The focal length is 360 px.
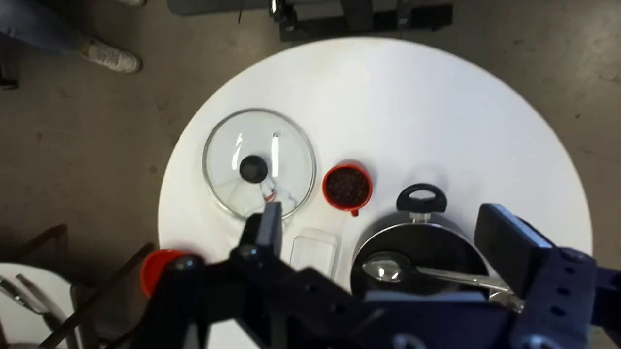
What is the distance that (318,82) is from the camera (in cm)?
70.1

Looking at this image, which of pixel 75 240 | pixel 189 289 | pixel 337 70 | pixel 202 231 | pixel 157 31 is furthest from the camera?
pixel 75 240

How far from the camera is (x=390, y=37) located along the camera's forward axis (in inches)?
56.04

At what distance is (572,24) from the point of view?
1290 millimetres

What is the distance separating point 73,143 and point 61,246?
641 millimetres

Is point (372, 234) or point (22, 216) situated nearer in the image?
point (372, 234)

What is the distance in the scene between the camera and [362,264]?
2.379ft

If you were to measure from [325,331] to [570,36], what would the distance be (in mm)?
1632

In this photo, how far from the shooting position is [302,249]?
79.4cm

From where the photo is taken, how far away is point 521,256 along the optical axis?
0.428ft

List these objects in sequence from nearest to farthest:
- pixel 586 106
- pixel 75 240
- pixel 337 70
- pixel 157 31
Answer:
pixel 337 70
pixel 586 106
pixel 157 31
pixel 75 240

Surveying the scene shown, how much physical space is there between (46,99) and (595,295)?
2.312 m

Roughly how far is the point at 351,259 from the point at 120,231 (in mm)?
1631

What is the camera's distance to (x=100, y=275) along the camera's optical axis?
205.3cm

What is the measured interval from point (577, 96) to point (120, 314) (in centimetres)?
242.7

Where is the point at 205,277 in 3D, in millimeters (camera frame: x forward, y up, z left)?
(102, -29, 30)

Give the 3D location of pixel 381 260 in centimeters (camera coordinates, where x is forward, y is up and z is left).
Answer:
(70.5, -17.0, -14.0)

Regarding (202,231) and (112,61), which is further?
(112,61)

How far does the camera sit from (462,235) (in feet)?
2.017

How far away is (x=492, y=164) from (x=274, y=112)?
1.429ft

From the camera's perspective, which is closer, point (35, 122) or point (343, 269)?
point (343, 269)

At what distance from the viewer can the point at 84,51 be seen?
1.526 meters

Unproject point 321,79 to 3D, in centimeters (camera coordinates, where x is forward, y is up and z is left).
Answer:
(69.9, 18.7, -2.2)
